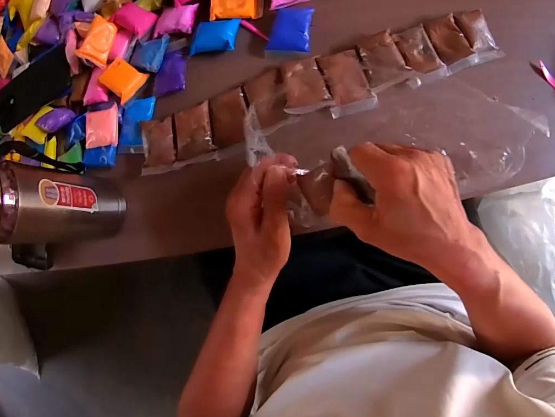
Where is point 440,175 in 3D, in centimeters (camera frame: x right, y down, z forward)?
(12.6, -2.4, 23.9)

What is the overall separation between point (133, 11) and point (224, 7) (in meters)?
0.13

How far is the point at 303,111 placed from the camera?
1.179 ft

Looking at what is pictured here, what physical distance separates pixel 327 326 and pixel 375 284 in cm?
8.5

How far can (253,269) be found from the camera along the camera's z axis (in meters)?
0.32

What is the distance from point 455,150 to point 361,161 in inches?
6.42

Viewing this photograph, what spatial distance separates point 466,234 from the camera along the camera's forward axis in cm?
23.4

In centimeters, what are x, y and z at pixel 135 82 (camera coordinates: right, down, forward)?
(-19.3, -15.9, 39.6)

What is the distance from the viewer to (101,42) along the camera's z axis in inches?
14.79

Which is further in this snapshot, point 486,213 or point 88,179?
point 486,213

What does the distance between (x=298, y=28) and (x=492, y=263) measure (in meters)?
0.33

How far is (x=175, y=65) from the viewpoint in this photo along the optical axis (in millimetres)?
391

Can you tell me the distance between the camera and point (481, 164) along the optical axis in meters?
0.33

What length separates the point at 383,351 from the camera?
1.036 feet

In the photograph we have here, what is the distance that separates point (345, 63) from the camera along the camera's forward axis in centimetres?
35.5

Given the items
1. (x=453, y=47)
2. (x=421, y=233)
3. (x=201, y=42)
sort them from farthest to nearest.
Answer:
(x=201, y=42) → (x=453, y=47) → (x=421, y=233)

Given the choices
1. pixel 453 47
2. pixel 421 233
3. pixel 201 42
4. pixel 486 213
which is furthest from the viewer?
pixel 486 213

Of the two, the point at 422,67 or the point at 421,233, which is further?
the point at 422,67

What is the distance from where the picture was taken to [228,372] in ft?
1.13

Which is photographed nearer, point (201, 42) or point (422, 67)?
point (422, 67)

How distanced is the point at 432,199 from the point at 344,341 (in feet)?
0.65

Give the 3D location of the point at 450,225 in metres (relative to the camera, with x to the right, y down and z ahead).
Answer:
(0.129, 0.014, 0.230)

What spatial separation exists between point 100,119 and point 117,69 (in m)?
0.07
